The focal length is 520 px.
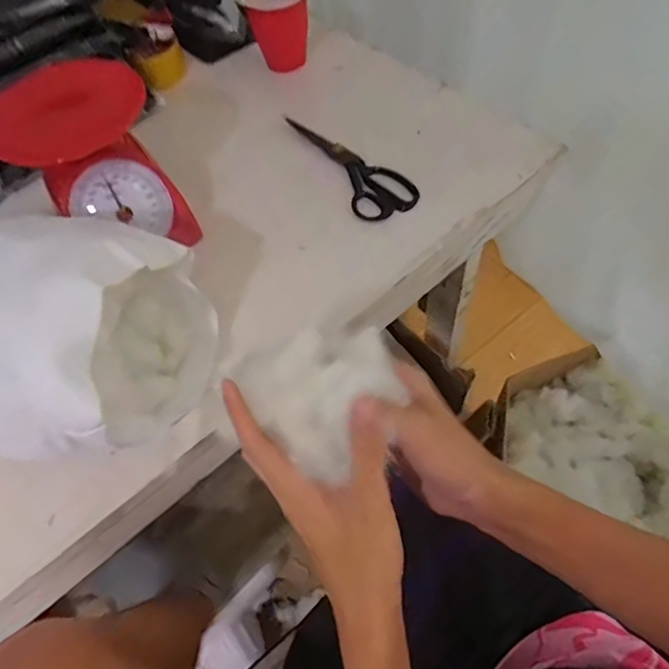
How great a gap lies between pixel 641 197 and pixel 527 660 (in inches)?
22.30

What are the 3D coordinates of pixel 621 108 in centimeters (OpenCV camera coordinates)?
(33.5, -26.4, 61.2)

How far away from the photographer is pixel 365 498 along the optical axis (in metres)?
0.28

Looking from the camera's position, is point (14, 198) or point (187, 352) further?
point (14, 198)

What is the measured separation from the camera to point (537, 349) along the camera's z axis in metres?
1.34

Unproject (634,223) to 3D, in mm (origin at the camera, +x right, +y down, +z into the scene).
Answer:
(413, -152, 721)

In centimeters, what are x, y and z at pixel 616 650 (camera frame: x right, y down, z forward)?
(22.7, 25.5, 42.2)

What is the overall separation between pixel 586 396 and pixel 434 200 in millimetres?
553

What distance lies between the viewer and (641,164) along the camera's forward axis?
2.104 ft

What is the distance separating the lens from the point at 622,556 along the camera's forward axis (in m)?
0.32

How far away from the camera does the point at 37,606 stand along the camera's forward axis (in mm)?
453

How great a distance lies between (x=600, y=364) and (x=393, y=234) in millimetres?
576

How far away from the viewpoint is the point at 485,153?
0.64m

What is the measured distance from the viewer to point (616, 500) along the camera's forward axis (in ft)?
2.79

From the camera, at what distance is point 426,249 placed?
60.2cm

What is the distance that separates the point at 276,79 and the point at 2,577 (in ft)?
2.46

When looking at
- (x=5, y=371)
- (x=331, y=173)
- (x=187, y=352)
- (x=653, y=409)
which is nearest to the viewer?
(x=5, y=371)

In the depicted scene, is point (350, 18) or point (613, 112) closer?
point (613, 112)

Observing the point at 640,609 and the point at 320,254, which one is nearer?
the point at 640,609

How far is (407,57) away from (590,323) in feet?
2.09

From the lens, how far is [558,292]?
3.126 ft

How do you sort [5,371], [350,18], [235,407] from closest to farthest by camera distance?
1. [235,407]
2. [5,371]
3. [350,18]

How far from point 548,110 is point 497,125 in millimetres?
102
